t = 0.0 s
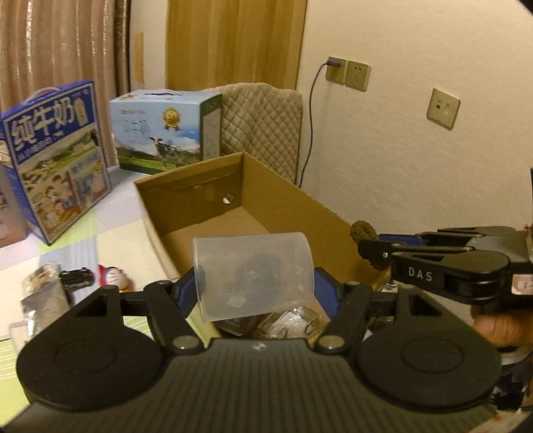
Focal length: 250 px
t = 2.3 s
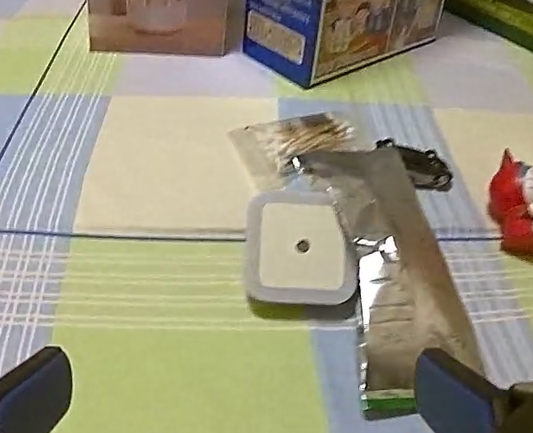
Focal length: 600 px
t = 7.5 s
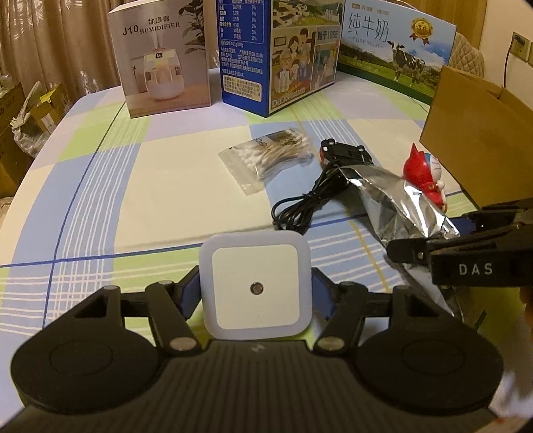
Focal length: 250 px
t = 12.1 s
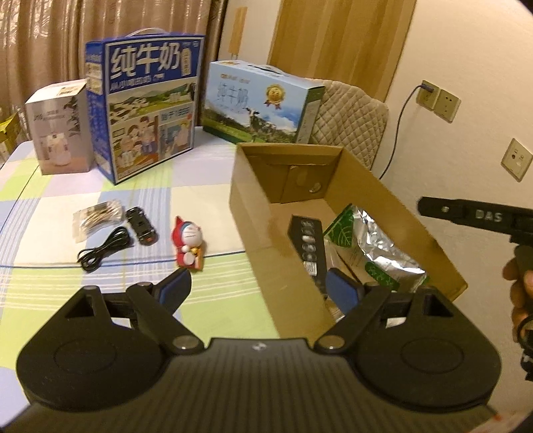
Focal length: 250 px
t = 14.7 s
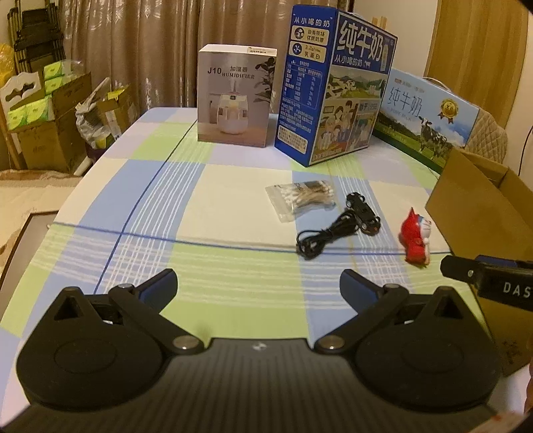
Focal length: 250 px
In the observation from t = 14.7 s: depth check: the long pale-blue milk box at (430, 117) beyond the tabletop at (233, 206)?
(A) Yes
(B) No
A
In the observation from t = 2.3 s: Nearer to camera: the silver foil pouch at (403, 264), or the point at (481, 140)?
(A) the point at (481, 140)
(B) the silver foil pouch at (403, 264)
B
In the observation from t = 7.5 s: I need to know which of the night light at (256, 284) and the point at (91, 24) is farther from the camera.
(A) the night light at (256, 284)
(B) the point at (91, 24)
B
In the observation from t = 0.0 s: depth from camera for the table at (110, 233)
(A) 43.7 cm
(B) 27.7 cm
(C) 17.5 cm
A
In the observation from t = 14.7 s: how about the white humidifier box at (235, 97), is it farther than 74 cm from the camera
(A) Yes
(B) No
B
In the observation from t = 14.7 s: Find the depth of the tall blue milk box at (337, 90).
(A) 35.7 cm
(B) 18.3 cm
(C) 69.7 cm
A
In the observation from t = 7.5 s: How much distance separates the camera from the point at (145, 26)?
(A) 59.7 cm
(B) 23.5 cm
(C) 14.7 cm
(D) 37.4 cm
B
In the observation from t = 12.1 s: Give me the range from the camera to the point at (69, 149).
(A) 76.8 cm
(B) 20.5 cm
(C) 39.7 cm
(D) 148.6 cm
C
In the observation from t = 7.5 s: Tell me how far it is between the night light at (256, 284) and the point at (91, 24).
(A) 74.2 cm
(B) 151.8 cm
B
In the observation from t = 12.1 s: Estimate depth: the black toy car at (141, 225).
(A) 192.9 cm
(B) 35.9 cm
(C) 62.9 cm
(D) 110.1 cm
B
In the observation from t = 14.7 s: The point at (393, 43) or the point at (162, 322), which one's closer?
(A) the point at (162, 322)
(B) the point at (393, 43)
A
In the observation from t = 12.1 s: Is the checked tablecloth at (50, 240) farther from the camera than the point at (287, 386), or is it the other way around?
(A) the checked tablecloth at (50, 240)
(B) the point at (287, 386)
A
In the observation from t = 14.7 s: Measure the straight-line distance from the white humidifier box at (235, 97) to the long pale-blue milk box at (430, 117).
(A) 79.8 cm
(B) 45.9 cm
B
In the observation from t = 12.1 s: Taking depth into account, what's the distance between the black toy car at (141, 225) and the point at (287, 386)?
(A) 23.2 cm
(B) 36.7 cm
B
